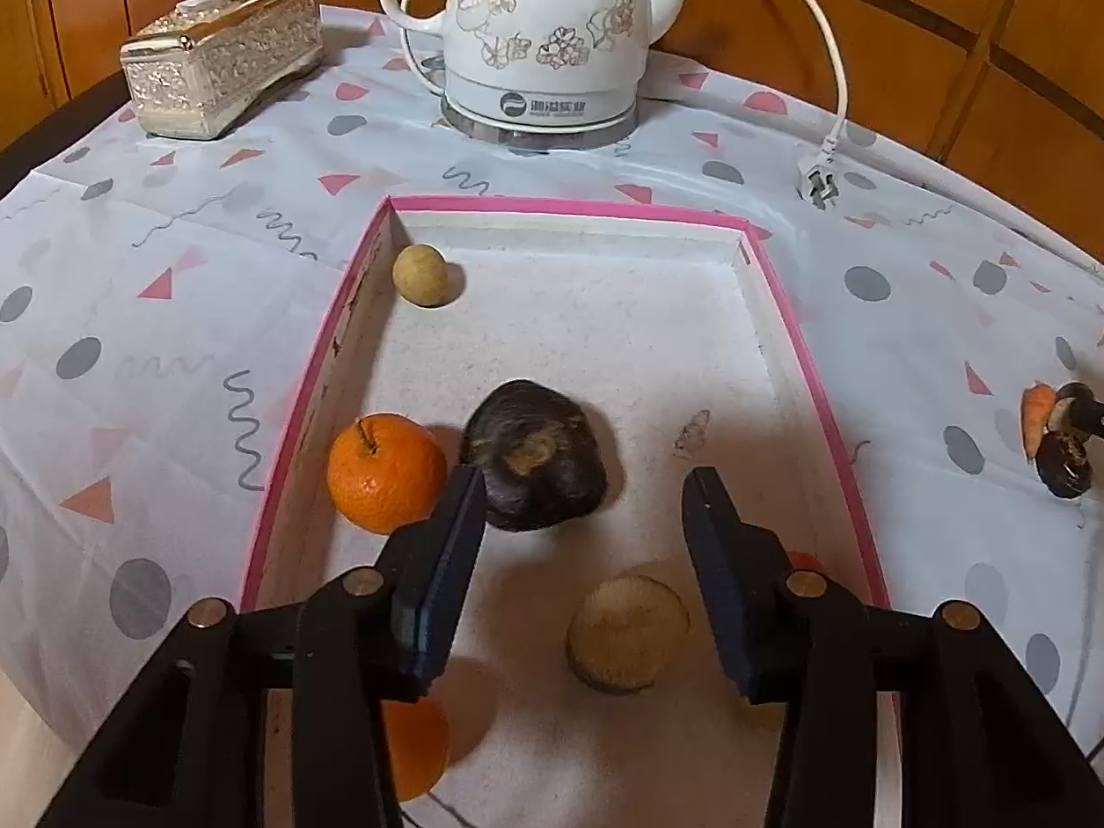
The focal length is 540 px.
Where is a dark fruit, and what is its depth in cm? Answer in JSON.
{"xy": [530, 438], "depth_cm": 16.5}
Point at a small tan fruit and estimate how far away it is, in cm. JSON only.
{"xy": [421, 275], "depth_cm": 22.6}
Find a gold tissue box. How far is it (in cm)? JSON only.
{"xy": [197, 69], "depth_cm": 29.2}
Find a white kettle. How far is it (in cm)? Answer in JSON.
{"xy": [553, 13], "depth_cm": 28.5}
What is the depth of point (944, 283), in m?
0.306
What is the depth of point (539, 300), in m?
0.246
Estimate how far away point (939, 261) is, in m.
0.321
